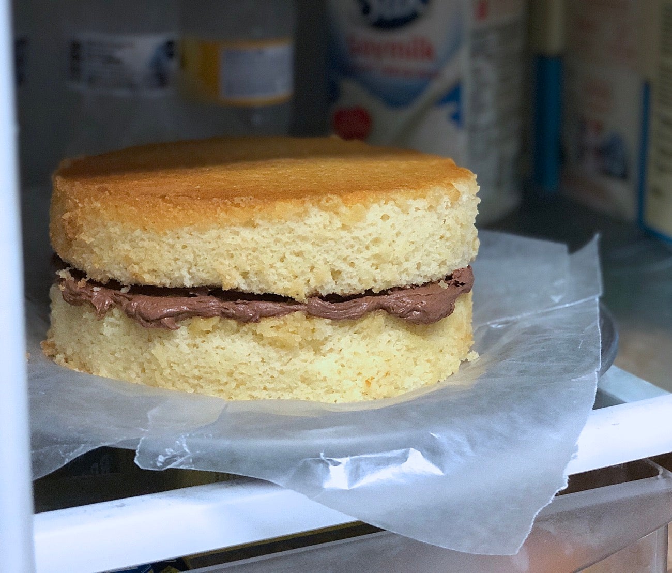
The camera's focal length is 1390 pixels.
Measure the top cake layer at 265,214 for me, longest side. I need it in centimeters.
16.3 cm.
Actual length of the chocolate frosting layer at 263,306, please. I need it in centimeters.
15.7 cm.
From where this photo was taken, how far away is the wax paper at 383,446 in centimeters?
49.4 cm.
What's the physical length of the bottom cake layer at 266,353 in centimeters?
16.4 cm.
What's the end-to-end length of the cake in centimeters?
16.0 cm.
